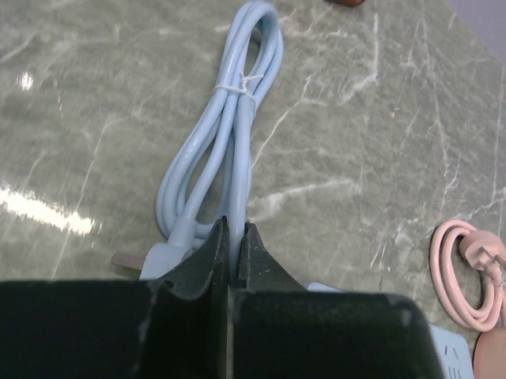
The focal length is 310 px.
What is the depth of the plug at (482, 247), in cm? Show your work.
Actual span ≈ 4.0 cm
Endpoints: (482, 230), (482, 270)
Span in the image = 270 − 230 = 40 px
Distance from the camera = focal length × actual span / span in the image = 310 × 4.0 / 40 = 31.0 cm
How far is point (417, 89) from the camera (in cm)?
35.3
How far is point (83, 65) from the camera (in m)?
0.17
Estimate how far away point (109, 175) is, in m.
0.16
